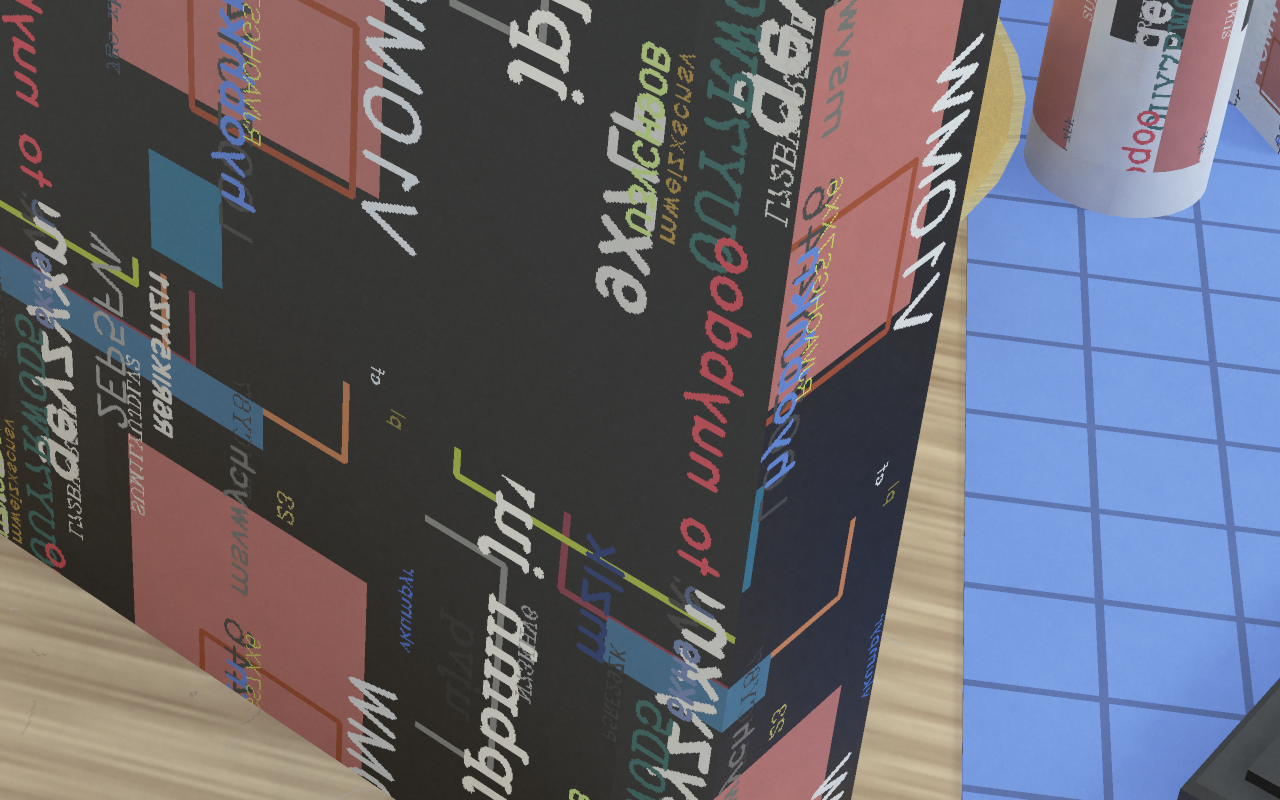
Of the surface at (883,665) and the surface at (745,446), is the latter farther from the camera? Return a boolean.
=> False
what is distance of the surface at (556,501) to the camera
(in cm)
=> Approximately 49.5cm
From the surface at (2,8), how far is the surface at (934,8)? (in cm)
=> Approximately 19.5cm
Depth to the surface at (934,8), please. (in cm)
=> Approximately 43.3cm
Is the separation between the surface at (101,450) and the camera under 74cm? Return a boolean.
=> True
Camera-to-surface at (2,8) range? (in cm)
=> Approximately 53.3cm
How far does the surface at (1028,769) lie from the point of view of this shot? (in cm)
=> Approximately 59.5cm
